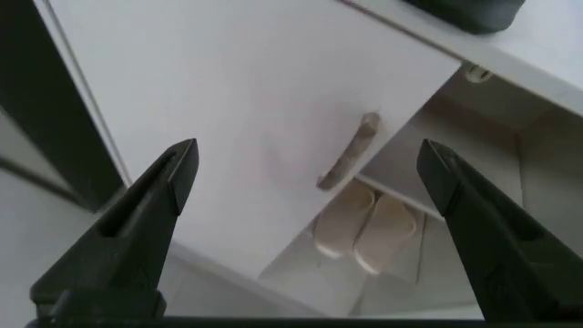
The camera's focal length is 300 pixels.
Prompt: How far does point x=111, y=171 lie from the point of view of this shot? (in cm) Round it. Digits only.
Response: 83

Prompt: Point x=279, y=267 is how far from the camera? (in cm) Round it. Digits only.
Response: 71

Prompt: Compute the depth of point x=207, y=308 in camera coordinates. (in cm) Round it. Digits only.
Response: 75

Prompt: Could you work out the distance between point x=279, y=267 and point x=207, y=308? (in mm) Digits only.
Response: 217

